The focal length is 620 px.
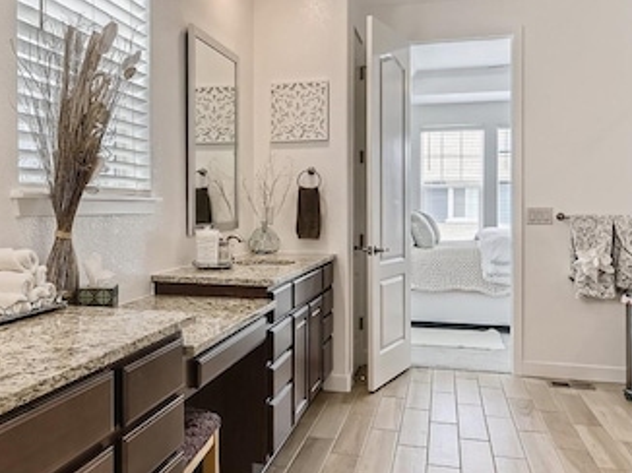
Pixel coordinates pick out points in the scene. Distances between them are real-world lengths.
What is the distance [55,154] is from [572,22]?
12.4ft

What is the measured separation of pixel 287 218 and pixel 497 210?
17.1ft

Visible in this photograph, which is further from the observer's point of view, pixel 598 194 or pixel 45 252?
pixel 598 194

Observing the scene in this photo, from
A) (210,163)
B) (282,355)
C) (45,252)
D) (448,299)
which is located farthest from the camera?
(448,299)

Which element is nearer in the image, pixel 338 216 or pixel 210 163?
pixel 210 163

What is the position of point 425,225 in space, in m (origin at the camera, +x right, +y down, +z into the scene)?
(1.10, -0.11, 6.51)

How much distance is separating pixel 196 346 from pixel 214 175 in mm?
1689

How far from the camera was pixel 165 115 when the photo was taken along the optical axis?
9.05 ft

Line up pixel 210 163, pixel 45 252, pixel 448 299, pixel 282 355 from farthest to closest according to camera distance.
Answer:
pixel 448 299
pixel 210 163
pixel 282 355
pixel 45 252

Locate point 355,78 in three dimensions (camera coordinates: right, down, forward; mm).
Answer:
(258, -1076, 4253)

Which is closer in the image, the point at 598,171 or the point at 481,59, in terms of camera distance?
the point at 598,171

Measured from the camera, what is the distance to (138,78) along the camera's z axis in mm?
2503

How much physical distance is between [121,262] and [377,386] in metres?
2.10

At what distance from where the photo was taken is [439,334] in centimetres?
575

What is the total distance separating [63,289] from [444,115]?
7.49 m

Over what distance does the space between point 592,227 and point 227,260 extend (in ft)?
8.58

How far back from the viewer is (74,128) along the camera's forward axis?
176 centimetres

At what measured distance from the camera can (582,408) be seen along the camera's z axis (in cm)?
383

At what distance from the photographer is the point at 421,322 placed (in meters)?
6.11

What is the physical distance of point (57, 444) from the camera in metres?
1.08

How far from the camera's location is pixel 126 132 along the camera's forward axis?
242cm

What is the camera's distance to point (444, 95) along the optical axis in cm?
817

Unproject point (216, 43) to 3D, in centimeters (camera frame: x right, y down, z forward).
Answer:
(-55, -105, 333)
